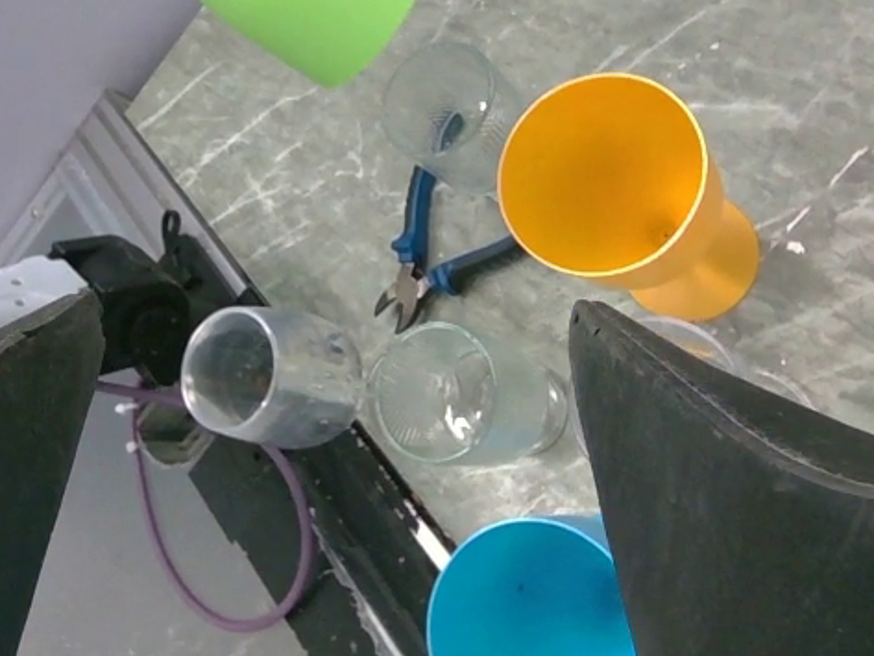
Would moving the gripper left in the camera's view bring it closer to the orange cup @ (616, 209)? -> no
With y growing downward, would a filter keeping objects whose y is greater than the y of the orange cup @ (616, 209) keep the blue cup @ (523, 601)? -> yes
